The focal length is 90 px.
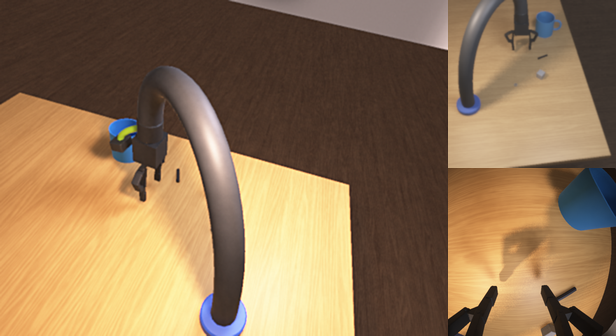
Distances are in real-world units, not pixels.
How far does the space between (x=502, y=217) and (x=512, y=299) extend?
0.142m

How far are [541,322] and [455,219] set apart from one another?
0.934 ft

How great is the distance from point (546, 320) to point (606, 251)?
0.745 ft

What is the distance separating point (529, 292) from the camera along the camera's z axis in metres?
0.144

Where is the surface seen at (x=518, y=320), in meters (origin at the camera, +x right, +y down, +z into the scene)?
(-0.022, 0.148, 0.148)

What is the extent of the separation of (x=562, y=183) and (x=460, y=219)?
0.209 m

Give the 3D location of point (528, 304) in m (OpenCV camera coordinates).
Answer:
(-0.003, 0.100, 0.147)

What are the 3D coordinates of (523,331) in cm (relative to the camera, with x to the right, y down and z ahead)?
(-0.9, 20.0, 15.5)

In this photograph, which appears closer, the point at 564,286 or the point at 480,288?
the point at 480,288

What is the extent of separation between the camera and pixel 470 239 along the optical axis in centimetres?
11.7

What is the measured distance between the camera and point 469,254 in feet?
0.390

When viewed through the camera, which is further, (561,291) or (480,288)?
(561,291)

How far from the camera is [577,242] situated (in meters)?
0.152

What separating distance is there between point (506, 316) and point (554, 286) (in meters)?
0.118

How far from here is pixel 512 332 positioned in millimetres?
150

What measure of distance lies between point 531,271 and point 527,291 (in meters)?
0.037

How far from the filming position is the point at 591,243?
0.522 feet

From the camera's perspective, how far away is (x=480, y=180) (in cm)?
10.8

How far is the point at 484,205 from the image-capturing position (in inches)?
4.58

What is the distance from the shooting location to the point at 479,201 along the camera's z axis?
114mm
